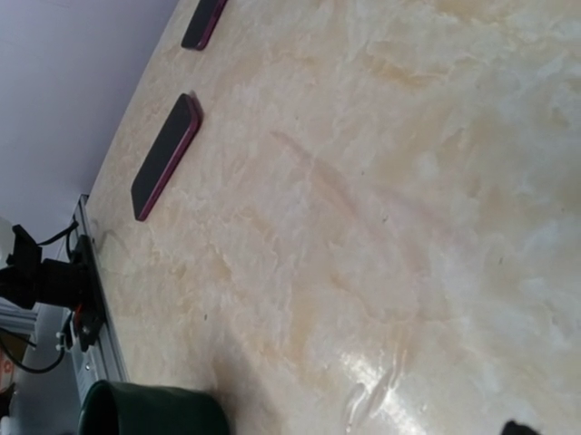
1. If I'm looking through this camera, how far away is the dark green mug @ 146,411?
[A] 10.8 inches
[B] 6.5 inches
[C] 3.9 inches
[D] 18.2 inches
[A] 10.8 inches
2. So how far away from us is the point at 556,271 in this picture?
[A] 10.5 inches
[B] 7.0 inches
[B] 7.0 inches
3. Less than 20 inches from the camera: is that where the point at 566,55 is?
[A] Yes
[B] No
[A] Yes
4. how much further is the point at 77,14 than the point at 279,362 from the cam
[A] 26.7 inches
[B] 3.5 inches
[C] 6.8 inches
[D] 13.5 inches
[D] 13.5 inches
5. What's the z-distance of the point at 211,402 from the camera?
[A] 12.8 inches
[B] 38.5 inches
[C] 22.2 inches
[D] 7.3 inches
[A] 12.8 inches
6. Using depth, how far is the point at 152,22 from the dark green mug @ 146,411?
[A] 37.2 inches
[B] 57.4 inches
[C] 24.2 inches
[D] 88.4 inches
[C] 24.2 inches
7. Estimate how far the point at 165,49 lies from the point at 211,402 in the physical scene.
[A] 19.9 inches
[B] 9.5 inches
[A] 19.9 inches
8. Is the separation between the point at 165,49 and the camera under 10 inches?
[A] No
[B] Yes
[A] No
